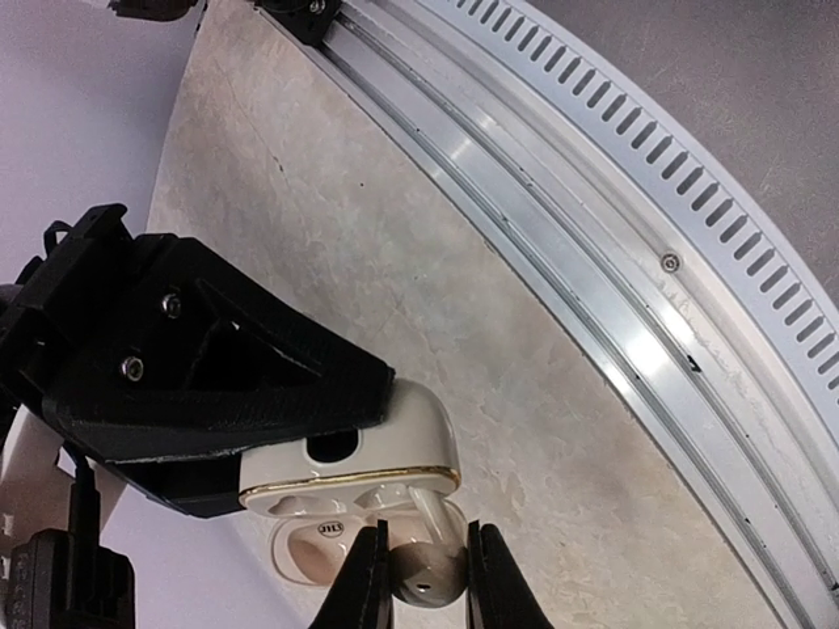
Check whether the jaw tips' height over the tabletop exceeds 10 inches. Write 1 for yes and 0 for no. 0
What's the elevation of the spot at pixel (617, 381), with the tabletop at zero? 0 inches
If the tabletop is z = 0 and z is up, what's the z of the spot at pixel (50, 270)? 9 inches
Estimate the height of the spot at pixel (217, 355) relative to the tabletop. 8 inches
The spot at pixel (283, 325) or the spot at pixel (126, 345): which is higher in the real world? the spot at pixel (126, 345)
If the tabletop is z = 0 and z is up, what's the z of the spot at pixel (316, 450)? 8 inches
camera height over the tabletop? 10 inches
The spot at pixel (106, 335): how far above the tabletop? 9 inches
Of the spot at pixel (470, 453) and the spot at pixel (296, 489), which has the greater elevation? the spot at pixel (296, 489)
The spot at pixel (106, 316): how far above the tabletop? 9 inches
